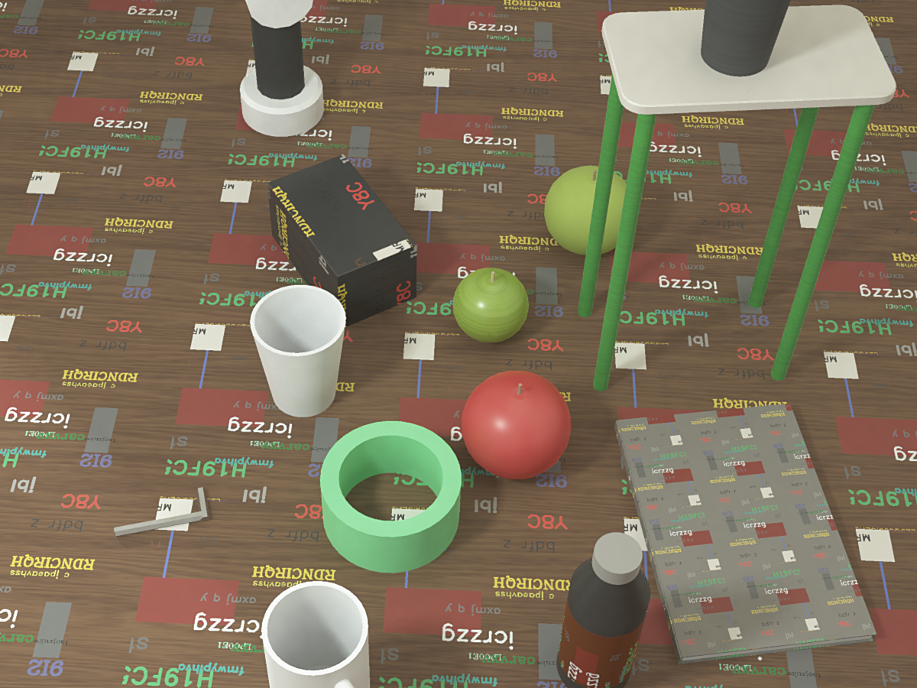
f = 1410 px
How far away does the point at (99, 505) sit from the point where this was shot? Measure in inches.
Around 41.6 in.
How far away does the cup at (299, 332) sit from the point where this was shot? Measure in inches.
Around 44.0 in.
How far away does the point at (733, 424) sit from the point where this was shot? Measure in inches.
Around 43.8 in.
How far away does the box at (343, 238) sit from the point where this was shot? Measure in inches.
Around 45.5 in.
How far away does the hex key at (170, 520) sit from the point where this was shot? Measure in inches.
Around 41.0 in.
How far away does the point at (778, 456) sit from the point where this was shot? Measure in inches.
Around 43.0 in.
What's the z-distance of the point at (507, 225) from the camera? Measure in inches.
Around 49.8 in.
